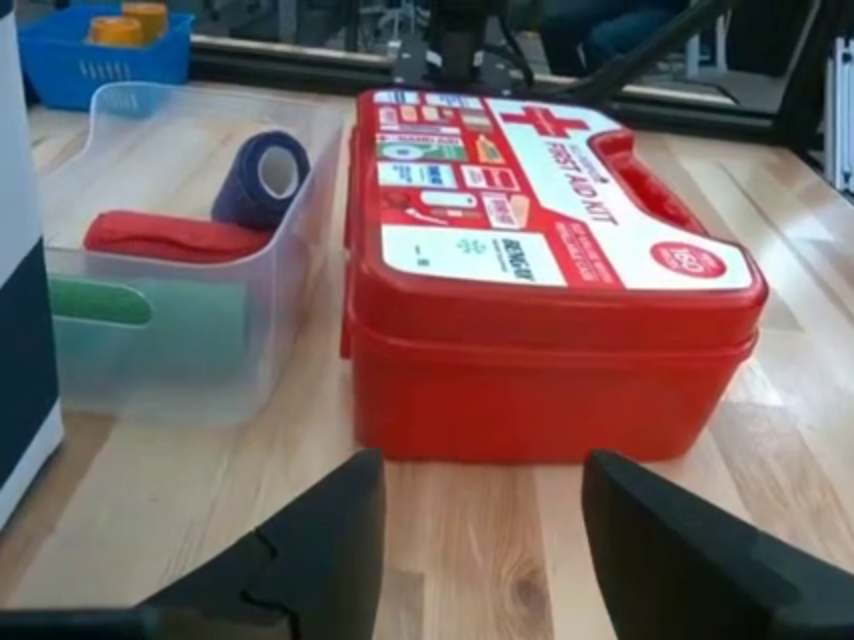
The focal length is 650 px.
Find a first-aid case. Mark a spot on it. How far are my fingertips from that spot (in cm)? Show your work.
Where the fingertips would meet: pixel (494, 479), depth ≈ 11.0 cm
First-aid case: pixel (553, 307), depth ≈ 22.6 cm
Forward = object depth − fingertip depth = 22.6 − 11.0 = 11.6 cm
Right of the fingertips ≈ 3.1 cm
Down from the fingertips ≈ -4.0 cm
Distance = √(forward² + right² + down²) = √(11.6² + 3.1² + (-4.0)²) = 12.7 cm
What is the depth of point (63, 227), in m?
0.39
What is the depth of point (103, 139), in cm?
50.8
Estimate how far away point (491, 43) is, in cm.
68.0
